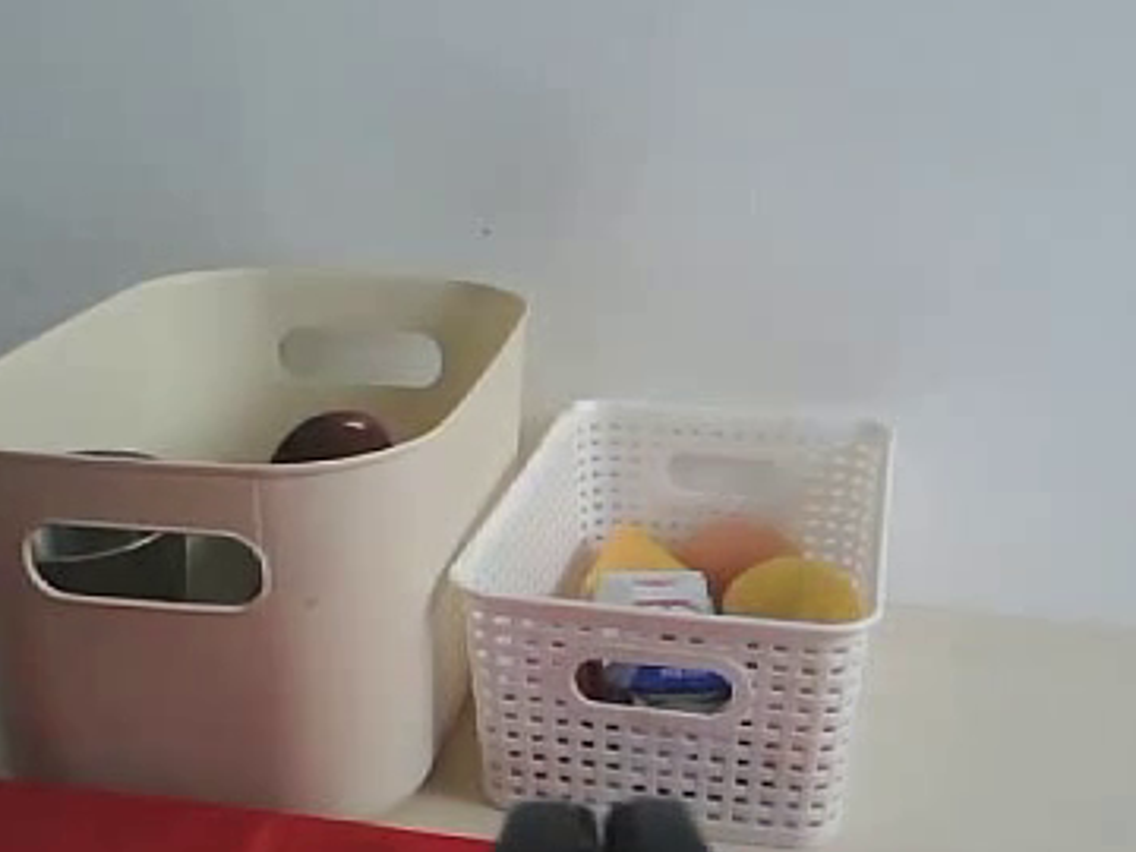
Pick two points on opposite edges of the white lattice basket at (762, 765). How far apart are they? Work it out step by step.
Physical size ≈ 13.3 cm
Edges: (465, 603), (868, 637)
Size in pixels = sqrt((868 - 465)^2 + (637 - 603)^2) = 404 px
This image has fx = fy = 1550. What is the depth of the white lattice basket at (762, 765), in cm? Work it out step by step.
Distance from the camera = focal length * physical size / size in pixels = 1550 * 13.3 / 404 = 51.0 cm
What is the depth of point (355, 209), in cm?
69.7
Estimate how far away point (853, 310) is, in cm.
66.4
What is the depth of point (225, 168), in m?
0.70
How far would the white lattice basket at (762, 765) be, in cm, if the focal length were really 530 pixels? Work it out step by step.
Distance from the camera = focal length * physical size / size in pixels = 530 * 13.3 / 404 = 17.4 cm
